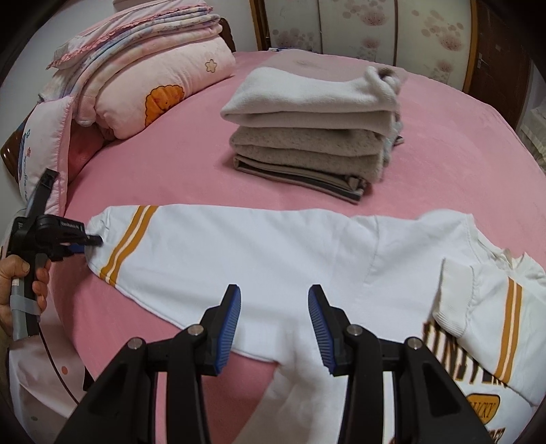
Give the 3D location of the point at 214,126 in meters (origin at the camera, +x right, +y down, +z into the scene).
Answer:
(-0.139, -0.256, 0.428)

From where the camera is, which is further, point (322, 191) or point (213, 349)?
point (322, 191)

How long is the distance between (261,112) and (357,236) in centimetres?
19.4

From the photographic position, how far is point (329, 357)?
0.066 m

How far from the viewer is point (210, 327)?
0.249 ft

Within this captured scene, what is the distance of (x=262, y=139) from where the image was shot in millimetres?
276

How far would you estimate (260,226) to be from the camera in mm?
247

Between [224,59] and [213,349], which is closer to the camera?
[213,349]

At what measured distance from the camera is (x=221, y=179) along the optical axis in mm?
314

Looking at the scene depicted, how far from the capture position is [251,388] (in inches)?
5.96

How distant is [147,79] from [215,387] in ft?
2.560

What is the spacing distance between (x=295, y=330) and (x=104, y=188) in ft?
1.651

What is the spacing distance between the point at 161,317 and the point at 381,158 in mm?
324

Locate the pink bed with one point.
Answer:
(461,154)

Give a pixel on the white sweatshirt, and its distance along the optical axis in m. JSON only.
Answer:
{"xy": [256, 253], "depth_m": 0.227}

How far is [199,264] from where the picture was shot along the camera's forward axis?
0.735 ft

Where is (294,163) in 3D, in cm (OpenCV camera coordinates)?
(2.9, -10.2, 28.3)

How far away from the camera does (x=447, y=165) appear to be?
0.915 feet
